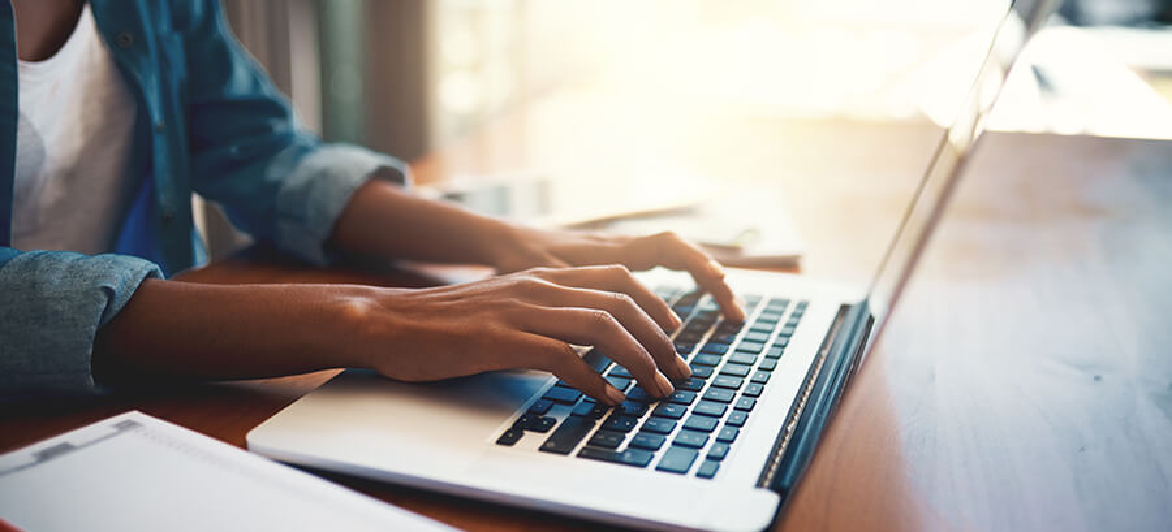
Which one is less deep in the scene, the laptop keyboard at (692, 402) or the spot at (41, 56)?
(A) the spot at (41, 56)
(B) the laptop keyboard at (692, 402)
B
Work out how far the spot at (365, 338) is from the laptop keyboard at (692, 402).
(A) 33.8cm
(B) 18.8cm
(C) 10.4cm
B
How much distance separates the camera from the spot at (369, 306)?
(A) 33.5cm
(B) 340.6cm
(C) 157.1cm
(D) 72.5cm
D
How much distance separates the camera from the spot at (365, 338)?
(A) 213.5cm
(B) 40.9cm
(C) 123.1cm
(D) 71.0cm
D
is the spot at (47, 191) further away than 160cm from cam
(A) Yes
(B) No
B
